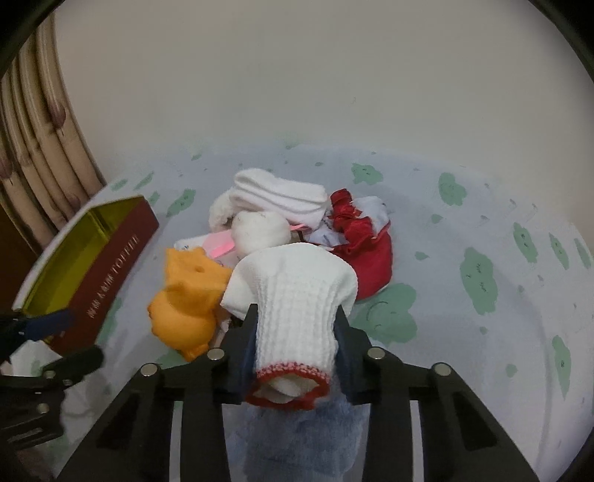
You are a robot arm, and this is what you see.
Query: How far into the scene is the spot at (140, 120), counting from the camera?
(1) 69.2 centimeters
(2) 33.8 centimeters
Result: (2) 33.8 centimeters
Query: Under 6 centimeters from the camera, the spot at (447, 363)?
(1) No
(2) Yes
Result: (1) No
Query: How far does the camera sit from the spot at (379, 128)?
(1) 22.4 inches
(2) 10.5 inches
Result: (2) 10.5 inches
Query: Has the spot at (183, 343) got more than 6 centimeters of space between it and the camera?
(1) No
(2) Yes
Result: (2) Yes
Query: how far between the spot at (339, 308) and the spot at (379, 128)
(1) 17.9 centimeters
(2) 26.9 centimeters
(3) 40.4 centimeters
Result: (2) 26.9 centimeters
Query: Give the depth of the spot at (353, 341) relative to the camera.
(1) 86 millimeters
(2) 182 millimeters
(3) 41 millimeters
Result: (1) 86 millimeters
